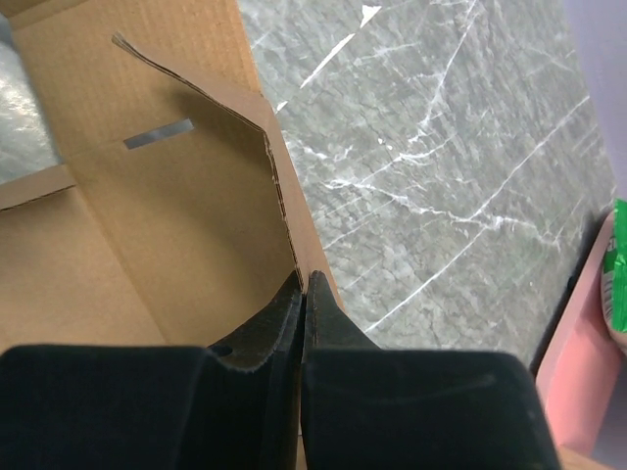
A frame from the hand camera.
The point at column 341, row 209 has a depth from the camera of 266 millimeters.
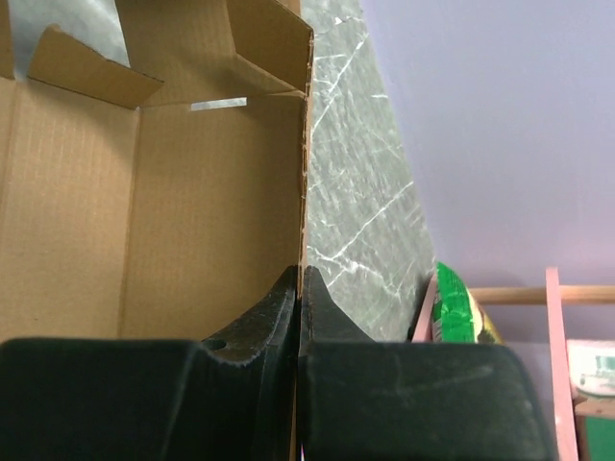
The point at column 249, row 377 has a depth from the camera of 46 millimeters.
